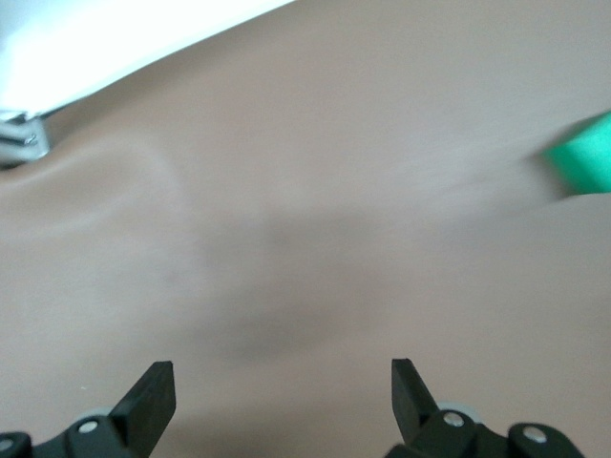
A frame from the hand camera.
Operator: sideways + vertical offset from gripper axis to the green cube at pixel column 582, row 157
Roughly is fine.
Robot: Needs 9 in right and 4 in up to point at the green cube at pixel column 582, row 157.
